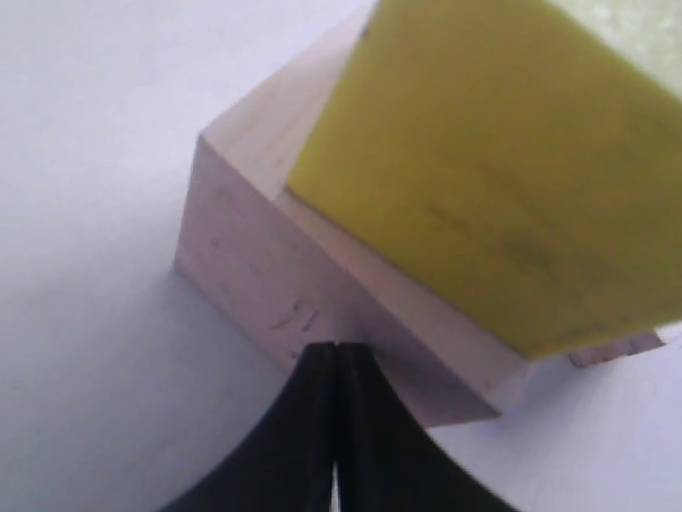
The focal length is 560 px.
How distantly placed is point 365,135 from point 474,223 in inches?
0.83

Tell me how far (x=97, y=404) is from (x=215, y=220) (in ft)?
0.217

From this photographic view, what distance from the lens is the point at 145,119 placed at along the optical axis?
18.5cm

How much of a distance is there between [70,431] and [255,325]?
54 millimetres

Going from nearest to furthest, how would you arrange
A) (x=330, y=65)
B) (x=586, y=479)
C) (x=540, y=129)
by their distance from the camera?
(x=540, y=129)
(x=330, y=65)
(x=586, y=479)

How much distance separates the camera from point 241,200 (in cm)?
10.9

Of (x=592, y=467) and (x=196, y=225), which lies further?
(x=592, y=467)

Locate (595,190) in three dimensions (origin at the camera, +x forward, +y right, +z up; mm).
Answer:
(68, 31, 8)

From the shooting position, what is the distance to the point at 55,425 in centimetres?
14.7

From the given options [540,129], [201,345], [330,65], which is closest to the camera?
[540,129]

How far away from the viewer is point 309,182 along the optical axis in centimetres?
10.0

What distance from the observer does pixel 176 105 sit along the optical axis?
0.190m

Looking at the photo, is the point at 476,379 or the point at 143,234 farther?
the point at 143,234

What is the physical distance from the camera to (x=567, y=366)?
207mm

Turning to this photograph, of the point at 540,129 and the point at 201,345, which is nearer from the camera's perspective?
the point at 540,129

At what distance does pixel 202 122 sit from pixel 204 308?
0.066m

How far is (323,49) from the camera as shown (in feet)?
0.381

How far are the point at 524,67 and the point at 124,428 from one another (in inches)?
5.37

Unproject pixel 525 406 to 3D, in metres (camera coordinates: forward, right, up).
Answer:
(0.196, 0.063, -0.052)

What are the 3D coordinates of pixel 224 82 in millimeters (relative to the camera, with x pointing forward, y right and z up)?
(200, -42, 63)

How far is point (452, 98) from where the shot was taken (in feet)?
0.234

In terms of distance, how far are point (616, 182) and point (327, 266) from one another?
54 mm

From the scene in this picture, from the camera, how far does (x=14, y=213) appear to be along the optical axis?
160 mm
